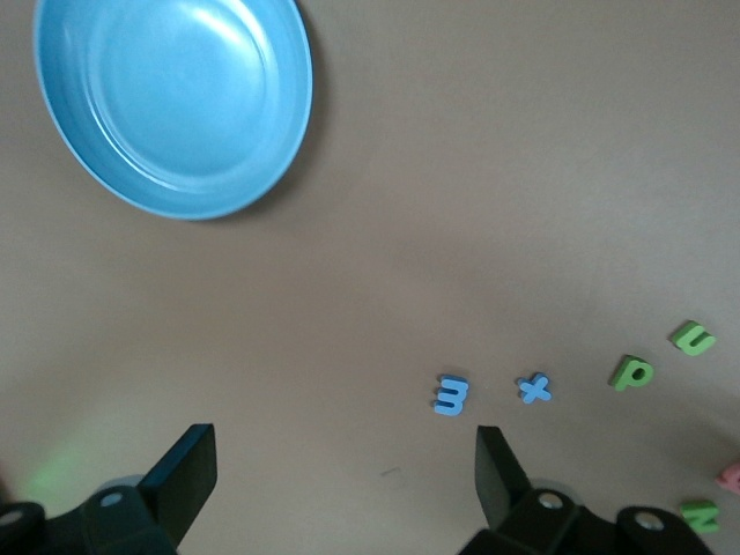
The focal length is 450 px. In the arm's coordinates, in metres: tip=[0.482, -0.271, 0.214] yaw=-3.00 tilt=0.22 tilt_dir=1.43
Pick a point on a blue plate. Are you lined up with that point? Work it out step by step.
Blue plate: at (178, 98)
Where the gripper would land: (377, 278)
Error right in the picture: about -0.147 m
Error up in the picture: about 0.144 m
Picture right, in the arm's axes = (cos(yaw), sin(yaw)) = (cos(-3.00), sin(-3.00)) = (-0.990, -0.141)
Picture up, in the arm's axes = (-sin(yaw), cos(yaw)) = (0.141, -0.990)
Move = error right * picture right + error up * picture up = -0.147 * (-0.990, -0.141) + 0.144 * (0.141, -0.990) = (0.166, -0.122) m
Target = tip + move = (0.482, -0.271) + (0.166, -0.122) = (0.648, -0.393) m
Length of the move = sqrt(0.166^2 + (-0.122)^2) = 0.206 m
Lined up (within 0.02 m)? 0.206 >= 0.02, so no
